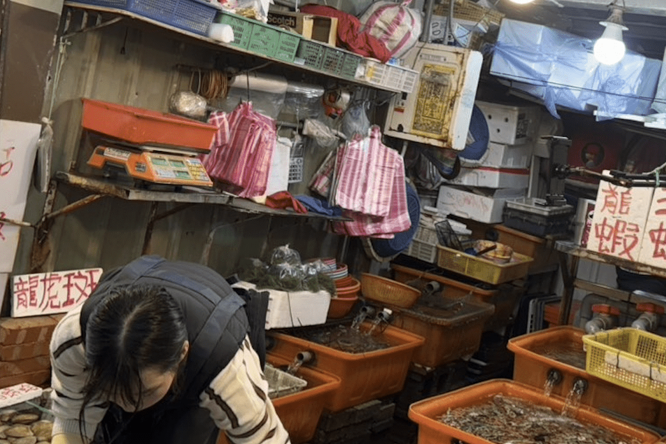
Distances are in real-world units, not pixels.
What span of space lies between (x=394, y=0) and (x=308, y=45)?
6.36 feet

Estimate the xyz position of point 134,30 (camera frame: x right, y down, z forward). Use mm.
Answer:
(-1054, -1012, 4619)

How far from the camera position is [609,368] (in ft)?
14.2

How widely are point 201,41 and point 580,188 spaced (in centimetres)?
581

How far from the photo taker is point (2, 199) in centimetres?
392

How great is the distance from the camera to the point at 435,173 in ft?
26.4

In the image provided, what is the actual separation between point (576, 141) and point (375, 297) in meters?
4.16

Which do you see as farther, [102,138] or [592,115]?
[592,115]

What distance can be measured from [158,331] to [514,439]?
103 inches

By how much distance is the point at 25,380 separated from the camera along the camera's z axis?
4.18 meters

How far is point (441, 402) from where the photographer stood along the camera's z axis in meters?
4.33

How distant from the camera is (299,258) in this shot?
19.6 feet

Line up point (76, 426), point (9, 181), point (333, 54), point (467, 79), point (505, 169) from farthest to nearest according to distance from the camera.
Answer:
point (505, 169), point (467, 79), point (333, 54), point (9, 181), point (76, 426)

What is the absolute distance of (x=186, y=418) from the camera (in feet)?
8.75

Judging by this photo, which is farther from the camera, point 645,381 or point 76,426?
point 645,381

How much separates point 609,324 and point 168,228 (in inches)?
115

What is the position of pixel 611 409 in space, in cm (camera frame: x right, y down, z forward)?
(153, 103, 463)

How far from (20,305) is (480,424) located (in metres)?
2.34

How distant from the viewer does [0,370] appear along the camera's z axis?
4041 millimetres

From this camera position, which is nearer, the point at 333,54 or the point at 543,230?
the point at 333,54

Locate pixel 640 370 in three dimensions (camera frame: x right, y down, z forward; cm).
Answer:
(152, 73, 419)

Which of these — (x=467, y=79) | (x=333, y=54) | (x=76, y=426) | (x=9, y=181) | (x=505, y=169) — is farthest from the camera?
(x=505, y=169)

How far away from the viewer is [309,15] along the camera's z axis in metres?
5.58
